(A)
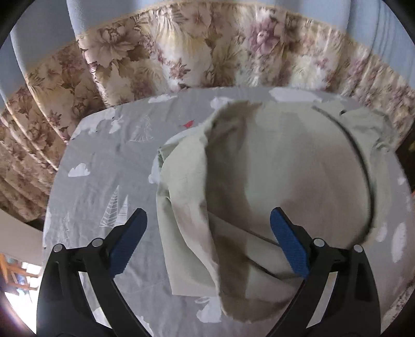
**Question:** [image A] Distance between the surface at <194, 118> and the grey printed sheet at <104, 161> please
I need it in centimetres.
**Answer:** About 21.1 cm

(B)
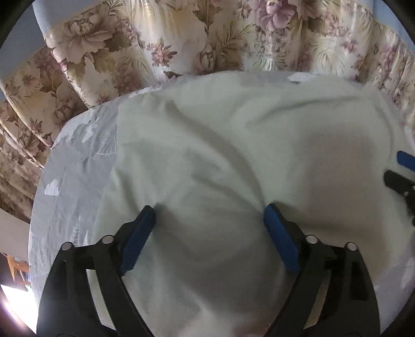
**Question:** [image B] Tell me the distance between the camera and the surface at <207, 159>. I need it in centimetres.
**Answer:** About 12.5 cm

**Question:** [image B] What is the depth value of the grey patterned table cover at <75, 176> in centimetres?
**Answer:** About 19.9 cm

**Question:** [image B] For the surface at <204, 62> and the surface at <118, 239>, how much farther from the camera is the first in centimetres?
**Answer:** About 21.1 cm

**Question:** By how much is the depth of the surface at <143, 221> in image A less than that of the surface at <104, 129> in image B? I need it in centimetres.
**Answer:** 14.0 cm

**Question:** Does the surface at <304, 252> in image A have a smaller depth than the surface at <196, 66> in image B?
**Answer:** Yes

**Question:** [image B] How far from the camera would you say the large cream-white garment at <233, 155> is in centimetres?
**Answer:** About 12.6 cm

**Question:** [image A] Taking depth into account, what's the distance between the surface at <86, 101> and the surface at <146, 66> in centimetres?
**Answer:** About 25.1 cm

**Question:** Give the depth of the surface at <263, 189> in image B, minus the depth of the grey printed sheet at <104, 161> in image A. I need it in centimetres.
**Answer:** -16.6 cm

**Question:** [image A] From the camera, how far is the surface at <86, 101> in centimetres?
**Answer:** About 40.7 cm

